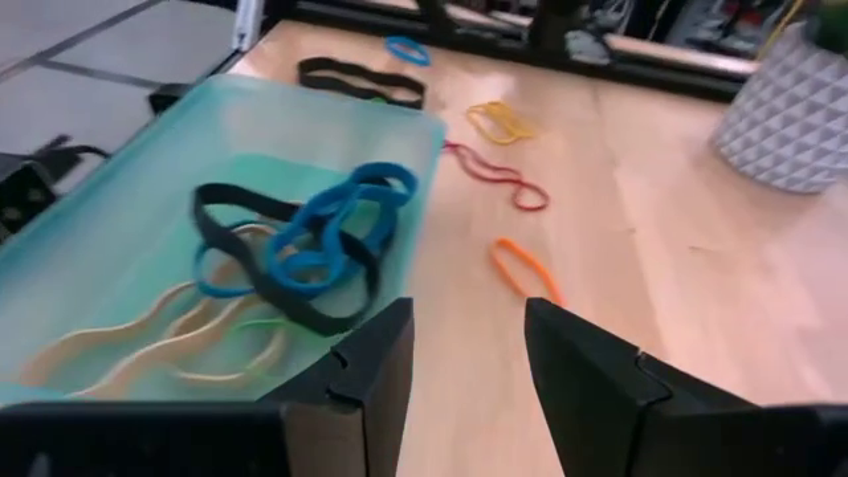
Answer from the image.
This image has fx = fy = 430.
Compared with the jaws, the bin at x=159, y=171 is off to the left.
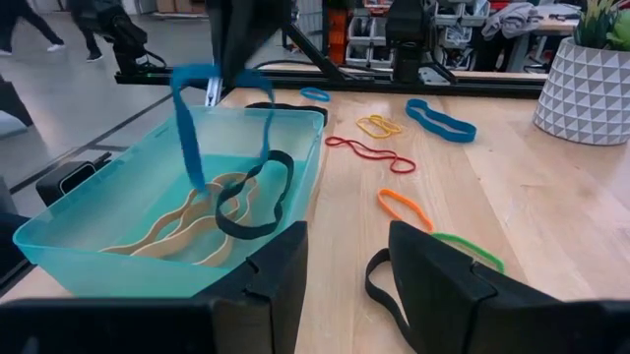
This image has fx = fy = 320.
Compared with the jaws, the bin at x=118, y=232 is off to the left.
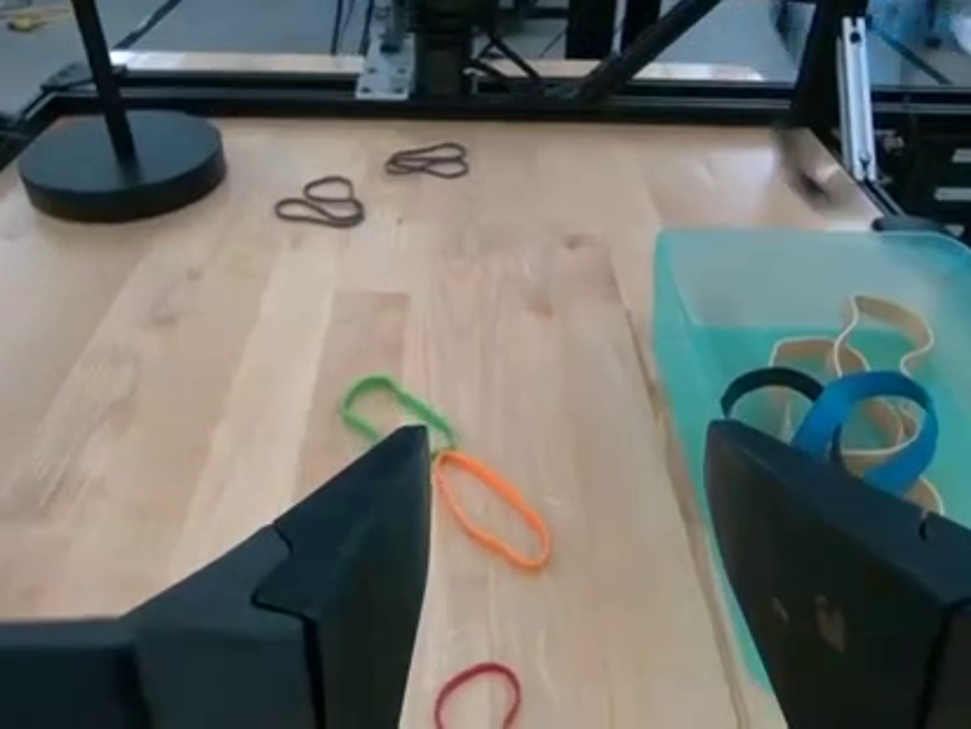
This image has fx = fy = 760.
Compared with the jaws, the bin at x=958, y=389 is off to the right.
